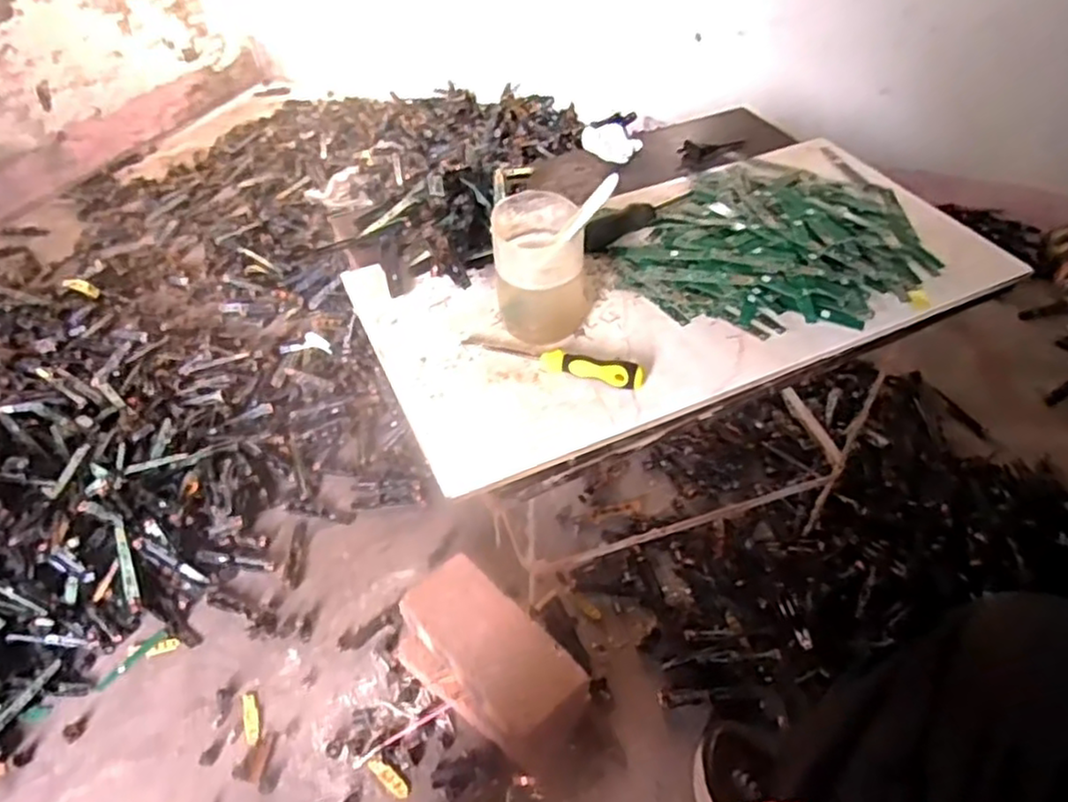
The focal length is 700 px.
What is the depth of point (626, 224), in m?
0.712
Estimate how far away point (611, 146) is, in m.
0.843
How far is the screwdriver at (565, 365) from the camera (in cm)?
59.2
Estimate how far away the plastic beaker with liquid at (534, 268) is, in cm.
60.3
